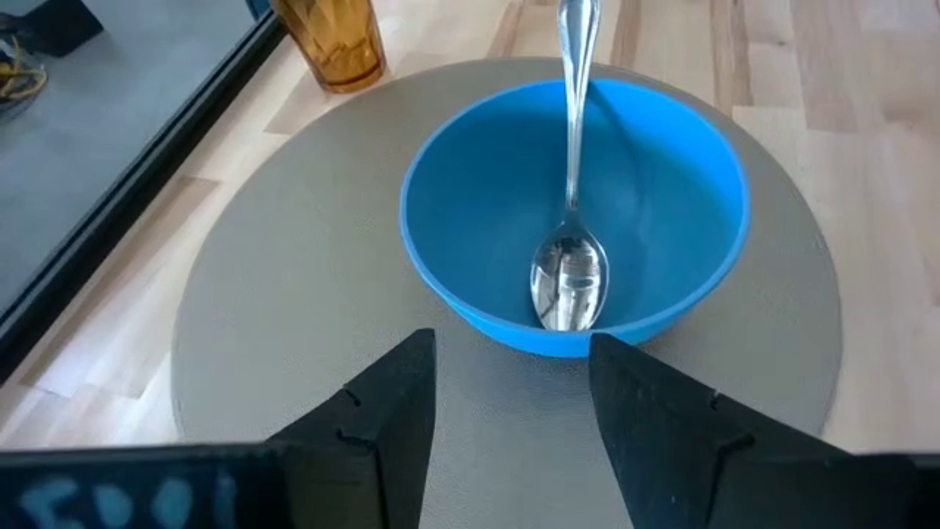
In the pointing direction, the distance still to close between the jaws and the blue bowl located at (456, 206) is 6 inches.
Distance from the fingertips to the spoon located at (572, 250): 6 inches.
